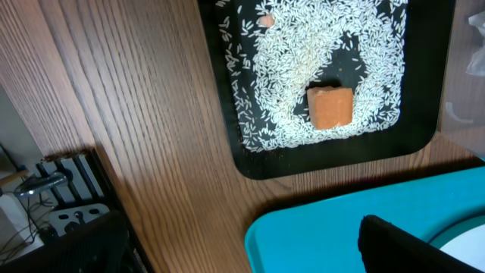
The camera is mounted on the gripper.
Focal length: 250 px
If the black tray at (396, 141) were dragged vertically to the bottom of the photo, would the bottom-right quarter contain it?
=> yes
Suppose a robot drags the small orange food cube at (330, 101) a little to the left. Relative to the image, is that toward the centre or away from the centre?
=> toward the centre
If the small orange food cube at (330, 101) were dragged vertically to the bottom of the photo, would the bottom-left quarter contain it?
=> no
